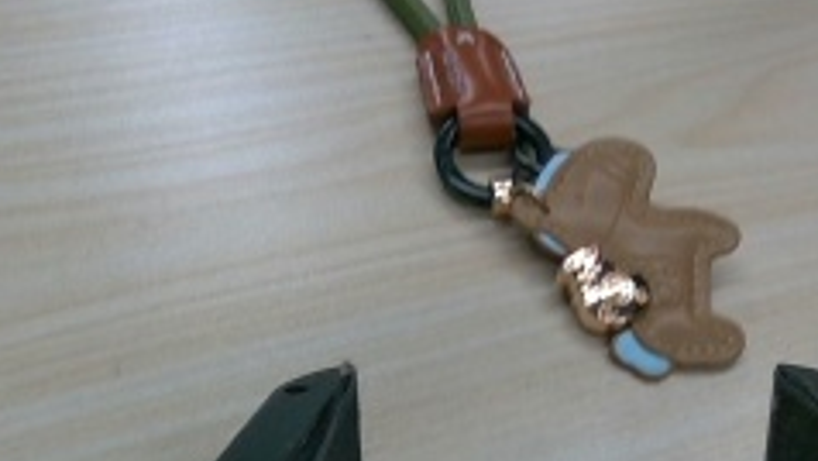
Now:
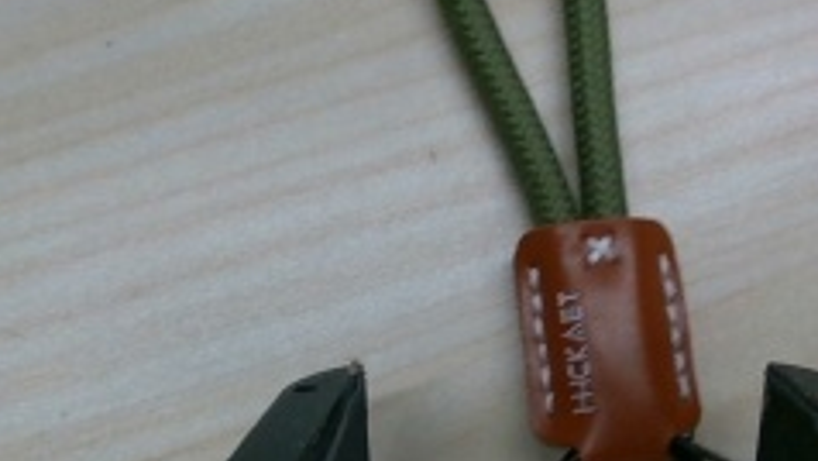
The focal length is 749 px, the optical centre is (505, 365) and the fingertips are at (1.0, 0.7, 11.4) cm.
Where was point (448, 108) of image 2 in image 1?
[379, 23]
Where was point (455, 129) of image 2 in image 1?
[383, 29]
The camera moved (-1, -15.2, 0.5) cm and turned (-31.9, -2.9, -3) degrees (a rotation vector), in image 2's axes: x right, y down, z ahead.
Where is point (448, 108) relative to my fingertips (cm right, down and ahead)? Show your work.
In image 1: (379, 23)
Lens distortion: small
With the camera's turn undone = (379, 23) rotated by (31.9, 2.9, 3) degrees = (396, -767)
Parallax in y = -767 - 108 = -875 px
Pixels from centre = -767 - 365 = -1132 px
Depth = (focal length * move down - pixels from centre * move ahead) / parallax = (749 * (-15.2) - (-1132) * 0.5) / (-875) = (-11384.8 - (-566)) / (-875) = -10818.8 / (-875) = 12.4 cm
Right of the camera = (x - centre x) * depth / focal length = (448 - 505) * 12.4 / 749 = -0.9 cm
Down from the camera = (y - centre y) * depth / focal length = (108 - 365) * 12.4 / 749 = -4.3 cm
Offset = (right, down, depth) - fingertips = (-0.9, -4.3, 12.4) - (1.0, 0.7, 11.4) = (-1.9, -5.0, 1.0) cm
Between the fingers? no
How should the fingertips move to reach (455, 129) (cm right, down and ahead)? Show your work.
In image 1: (383, 29)
Lens distortion: small
With the camera's turn undone = (383, 29) rotated by (31.9, 2.9, 3) degrees = (403, -751)
Parallax in y = -751 - 129 = -880 px
Pixels from centre = -751 - 365 = -1116 px
Depth = (focal length * move down - pixels from centre * move ahead) / parallax = (749 * (-15.2) - (-1116) * 0.5) / (-880) = (-11384.8 - (-558)) / (-880) = -10826.8 / (-880) = 12.3 cm
Right of the camera = (x - centre x) * depth / focal length = (455 - 505) * 12.3 / 749 = -0.8 cm
Down from the camera = (y - centre y) * depth / focal length = (129 - 365) * 12.3 / 749 = -3.9 cm
Offset = (right, down, depth) - fingertips = (-0.8, -3.9, 12.3) - (1.0, 0.7, 11.4) = (-1.8, -4.6, 0.9) cm
Between the fingers? no
